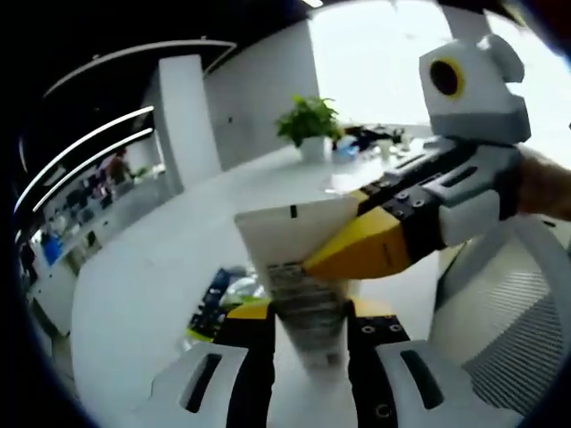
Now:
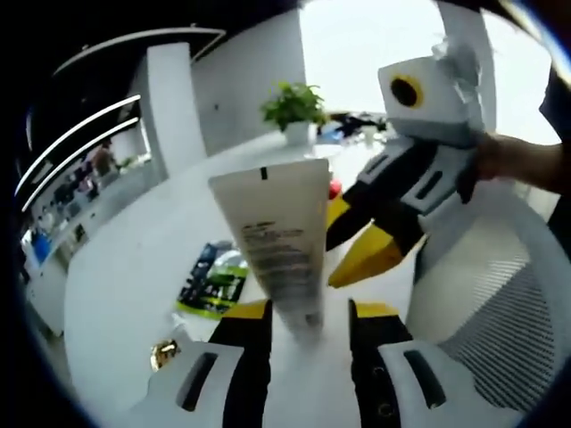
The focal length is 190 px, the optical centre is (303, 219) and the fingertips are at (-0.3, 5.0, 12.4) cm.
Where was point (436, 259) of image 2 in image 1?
[462, 284]
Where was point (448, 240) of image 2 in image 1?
[476, 261]
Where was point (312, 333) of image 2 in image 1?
[331, 373]
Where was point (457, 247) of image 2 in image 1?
[485, 270]
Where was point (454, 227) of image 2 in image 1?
[483, 244]
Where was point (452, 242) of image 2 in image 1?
[481, 265]
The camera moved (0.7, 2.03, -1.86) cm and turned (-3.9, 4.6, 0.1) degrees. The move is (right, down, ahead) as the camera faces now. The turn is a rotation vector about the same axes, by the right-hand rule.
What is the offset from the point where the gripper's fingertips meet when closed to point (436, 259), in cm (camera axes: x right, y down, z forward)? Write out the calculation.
Match in image 1: (462, 284)
Lens distortion: too large to triangulate
Depth by eye ≈ 22.6 cm
Right of the camera ≈ 19.7 cm
Down from the camera ≈ 5.9 cm
From the fingertips = (right, down, depth) - fingertips = (19.7, 5.9, 22.6) - (-0.3, 5.0, 12.4) = (20.0, 0.9, 10.2) cm
Would the fingertips close on that exact spot? no
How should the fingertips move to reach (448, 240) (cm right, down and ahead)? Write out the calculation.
Match in image 1: (476, 261)
Lens distortion: too large to triangulate
Depth by eye ≈ 20.9 cm
Right of the camera ≈ 20.4 cm
Down from the camera ≈ 2.9 cm
From the fingertips = (right, down, depth) - fingertips = (20.4, 2.9, 20.9) - (-0.3, 5.0, 12.4) = (20.7, -2.1, 8.5) cm
Would the fingertips close on that exact spot? no
